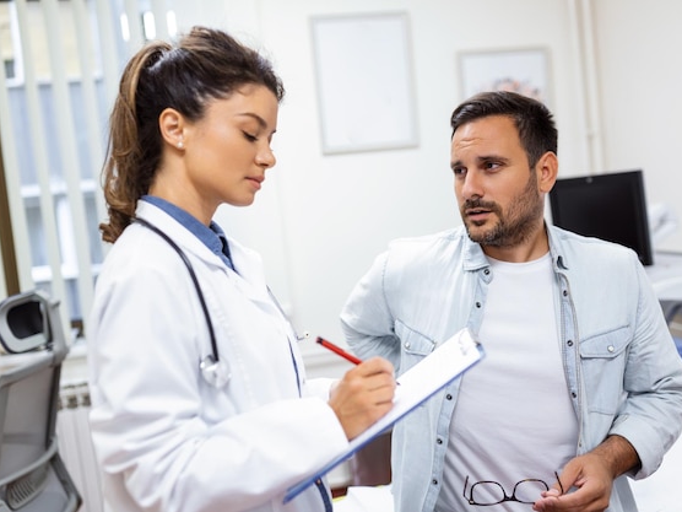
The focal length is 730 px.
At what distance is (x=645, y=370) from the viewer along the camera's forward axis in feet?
4.27

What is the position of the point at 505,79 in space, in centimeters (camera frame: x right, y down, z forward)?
(72, -77, 318)

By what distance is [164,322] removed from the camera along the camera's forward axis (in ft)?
2.61

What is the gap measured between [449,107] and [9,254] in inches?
75.6

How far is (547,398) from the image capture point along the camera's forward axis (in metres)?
1.28

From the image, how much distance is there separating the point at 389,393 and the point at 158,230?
334mm

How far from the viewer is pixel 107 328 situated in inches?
31.4

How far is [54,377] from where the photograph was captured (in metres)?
2.23

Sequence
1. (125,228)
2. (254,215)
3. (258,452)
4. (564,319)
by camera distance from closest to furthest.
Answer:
(258,452) → (125,228) → (564,319) → (254,215)

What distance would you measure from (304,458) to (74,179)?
2317 millimetres

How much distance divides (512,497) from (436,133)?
6.86 ft

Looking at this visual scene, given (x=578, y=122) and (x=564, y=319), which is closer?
(x=564, y=319)

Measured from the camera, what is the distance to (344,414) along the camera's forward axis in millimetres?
843

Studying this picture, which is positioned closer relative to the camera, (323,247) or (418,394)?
(418,394)

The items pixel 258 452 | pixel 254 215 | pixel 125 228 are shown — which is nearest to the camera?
pixel 258 452

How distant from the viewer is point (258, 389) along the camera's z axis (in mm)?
881

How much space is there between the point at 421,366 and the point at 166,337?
0.35m

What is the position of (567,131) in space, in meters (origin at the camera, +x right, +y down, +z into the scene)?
(1.02, -0.56, 3.30)

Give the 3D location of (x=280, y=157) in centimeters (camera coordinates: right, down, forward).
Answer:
(-25, -41, 304)

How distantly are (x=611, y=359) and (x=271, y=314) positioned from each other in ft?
2.15

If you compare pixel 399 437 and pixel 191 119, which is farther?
pixel 399 437

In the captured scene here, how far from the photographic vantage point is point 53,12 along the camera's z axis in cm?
275

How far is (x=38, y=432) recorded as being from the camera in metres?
2.21
